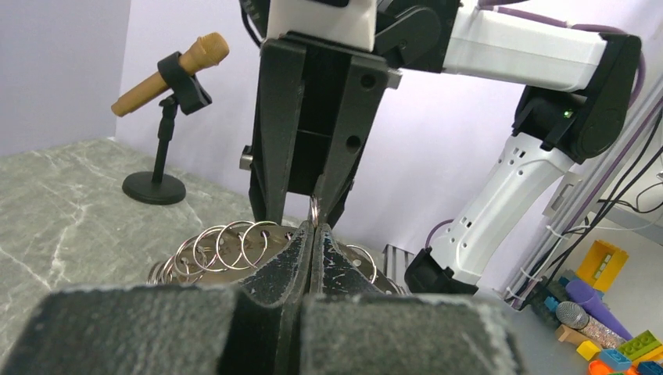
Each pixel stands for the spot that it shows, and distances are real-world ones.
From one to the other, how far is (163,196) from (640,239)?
0.988 m

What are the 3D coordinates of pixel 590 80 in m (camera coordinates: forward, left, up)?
(0.342, -0.266, 0.111)

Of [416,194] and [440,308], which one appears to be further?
[416,194]

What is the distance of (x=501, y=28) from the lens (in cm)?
29.3

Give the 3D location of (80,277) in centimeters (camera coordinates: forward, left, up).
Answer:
(41.5, 31.1, -11.0)

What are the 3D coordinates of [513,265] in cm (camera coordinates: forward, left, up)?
(75.7, -41.3, -17.1)

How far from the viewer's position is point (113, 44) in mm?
711

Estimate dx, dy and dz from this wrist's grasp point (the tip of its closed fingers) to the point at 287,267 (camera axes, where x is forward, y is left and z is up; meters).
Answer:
(-0.056, 0.006, -0.004)

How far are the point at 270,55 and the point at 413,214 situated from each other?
641 millimetres

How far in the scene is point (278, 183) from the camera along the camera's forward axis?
6.92 inches

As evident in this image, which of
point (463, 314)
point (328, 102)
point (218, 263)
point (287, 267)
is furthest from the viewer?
point (328, 102)

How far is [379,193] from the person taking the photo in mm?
753

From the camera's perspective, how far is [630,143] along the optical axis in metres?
0.593

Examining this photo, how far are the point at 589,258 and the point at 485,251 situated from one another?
0.549 meters

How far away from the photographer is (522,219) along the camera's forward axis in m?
0.724

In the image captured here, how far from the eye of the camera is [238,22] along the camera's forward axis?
690mm

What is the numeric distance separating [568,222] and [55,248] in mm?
872

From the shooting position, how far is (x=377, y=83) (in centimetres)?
17.3

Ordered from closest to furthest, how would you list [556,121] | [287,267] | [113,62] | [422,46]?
[287,267] < [422,46] < [556,121] < [113,62]

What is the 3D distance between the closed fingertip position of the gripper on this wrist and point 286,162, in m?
0.045

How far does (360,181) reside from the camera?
2.466ft

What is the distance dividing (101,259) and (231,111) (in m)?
0.412

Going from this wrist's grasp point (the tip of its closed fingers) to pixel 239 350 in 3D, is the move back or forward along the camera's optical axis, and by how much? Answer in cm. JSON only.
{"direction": "back", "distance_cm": 11.0}

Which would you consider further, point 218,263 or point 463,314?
point 218,263

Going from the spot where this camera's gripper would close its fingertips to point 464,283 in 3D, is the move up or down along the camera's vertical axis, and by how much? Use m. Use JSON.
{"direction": "down", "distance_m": 0.104}

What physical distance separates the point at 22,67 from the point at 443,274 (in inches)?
29.17

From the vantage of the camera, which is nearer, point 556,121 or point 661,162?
point 556,121
